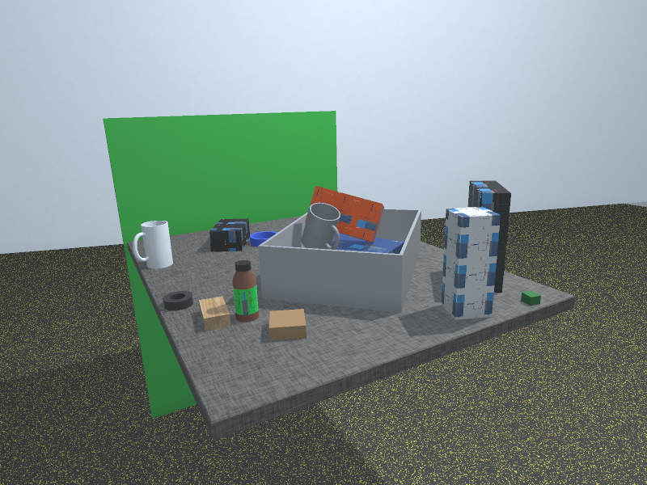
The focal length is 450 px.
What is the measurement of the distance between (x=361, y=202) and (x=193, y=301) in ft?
1.460

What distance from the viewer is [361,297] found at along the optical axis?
0.900 metres

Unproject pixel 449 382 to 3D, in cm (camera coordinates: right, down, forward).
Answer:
(49.9, 55.6, 177.3)

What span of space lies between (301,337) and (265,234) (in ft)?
2.172

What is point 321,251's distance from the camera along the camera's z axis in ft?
2.945

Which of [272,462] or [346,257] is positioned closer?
[346,257]

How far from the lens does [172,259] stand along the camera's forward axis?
1214mm

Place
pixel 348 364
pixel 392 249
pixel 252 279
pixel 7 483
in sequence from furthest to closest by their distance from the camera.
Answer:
pixel 7 483
pixel 392 249
pixel 252 279
pixel 348 364

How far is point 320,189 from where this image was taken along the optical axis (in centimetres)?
109.1

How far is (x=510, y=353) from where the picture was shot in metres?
1.967

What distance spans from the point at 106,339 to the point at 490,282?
1982 mm

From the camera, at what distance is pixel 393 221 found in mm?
1240

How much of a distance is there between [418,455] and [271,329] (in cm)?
90.1

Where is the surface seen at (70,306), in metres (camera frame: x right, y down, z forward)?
(-1.461, 0.372, 2.585)

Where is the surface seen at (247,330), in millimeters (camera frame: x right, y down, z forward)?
(-142, 163, 833)

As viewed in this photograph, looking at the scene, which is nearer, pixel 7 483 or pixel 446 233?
pixel 446 233

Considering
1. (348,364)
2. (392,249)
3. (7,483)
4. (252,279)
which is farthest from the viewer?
(7,483)

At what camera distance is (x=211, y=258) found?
1249 mm

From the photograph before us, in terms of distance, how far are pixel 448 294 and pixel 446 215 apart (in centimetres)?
15.5

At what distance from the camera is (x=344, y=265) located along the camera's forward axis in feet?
2.924

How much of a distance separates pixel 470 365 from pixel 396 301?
1.182m

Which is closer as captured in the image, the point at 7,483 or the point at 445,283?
the point at 445,283

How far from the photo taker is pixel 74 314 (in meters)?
2.478
